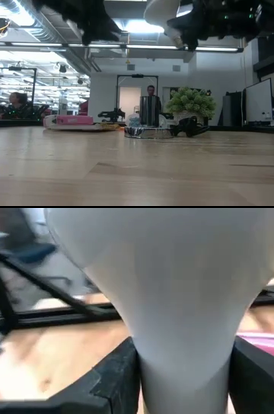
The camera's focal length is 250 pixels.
additional distance the lightbulb @ [186, 260] beyond the point at [8, 406] (inches): 0.9
range the lightbulb @ [186, 260] to the point at [8, 406] (inches): 1.8
the point at [252, 290] z-depth (inches): 2.8
estimated depth of the point at [227, 393] (inches): 3.6
estimated 3D distance, the point at [227, 393] to the point at [159, 286] (inches): 2.1
